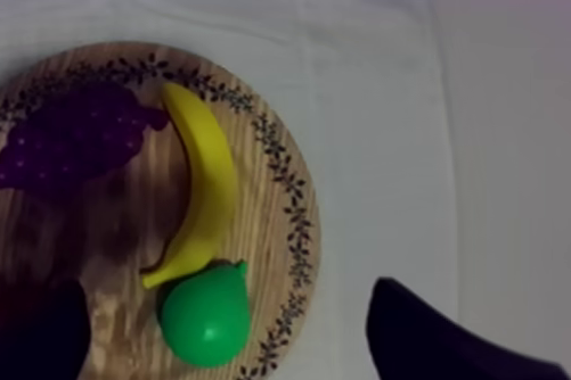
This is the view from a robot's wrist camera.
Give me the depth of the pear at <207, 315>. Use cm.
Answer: Depth: 28.7 cm.
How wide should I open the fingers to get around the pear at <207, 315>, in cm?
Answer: I'd say 6.3 cm.
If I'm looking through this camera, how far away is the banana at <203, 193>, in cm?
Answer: Roughly 30.6 cm.
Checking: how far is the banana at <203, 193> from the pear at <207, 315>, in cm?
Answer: Just about 8.3 cm.
